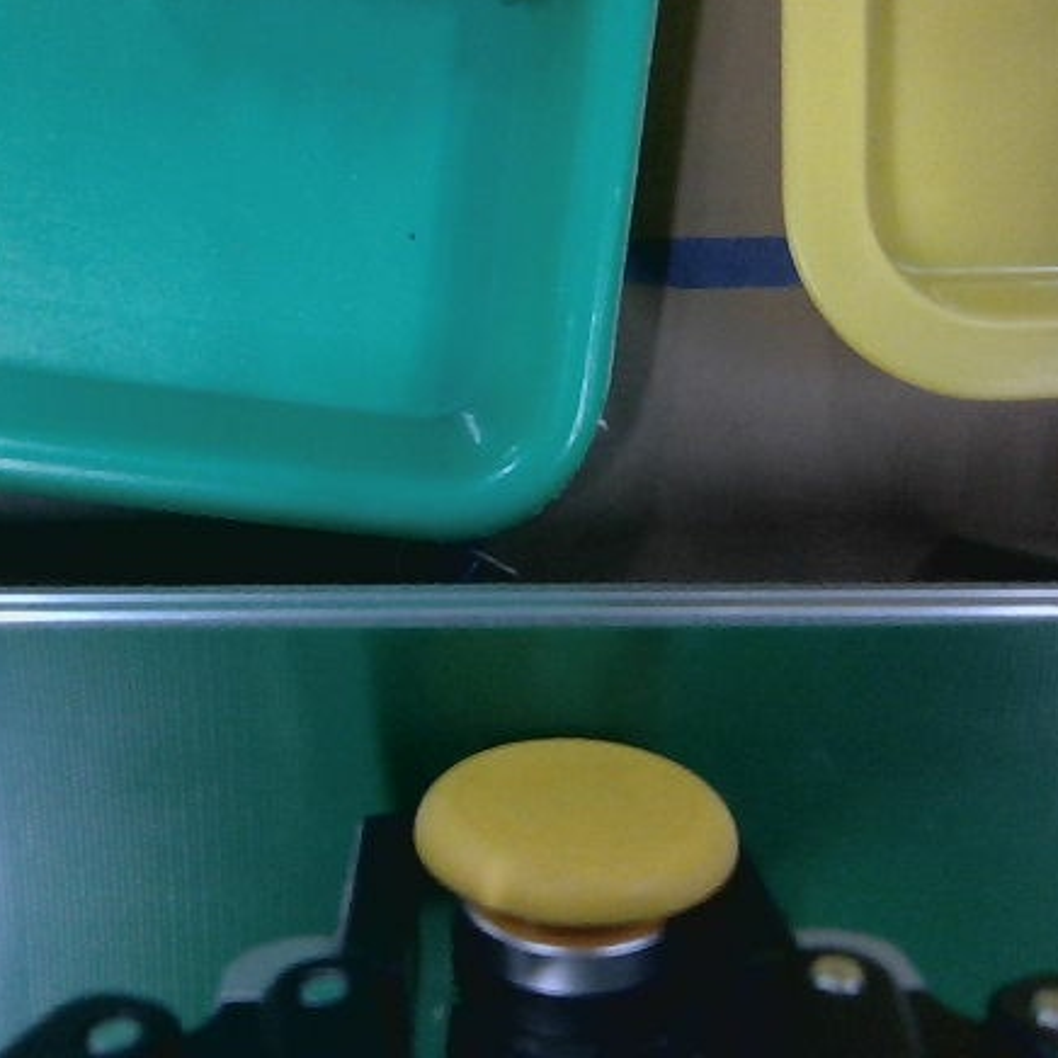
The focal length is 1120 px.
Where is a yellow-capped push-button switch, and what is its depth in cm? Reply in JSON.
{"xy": [564, 838], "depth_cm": 13.2}
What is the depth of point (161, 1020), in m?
0.11
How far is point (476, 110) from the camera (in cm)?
21.8
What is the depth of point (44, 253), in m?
0.22
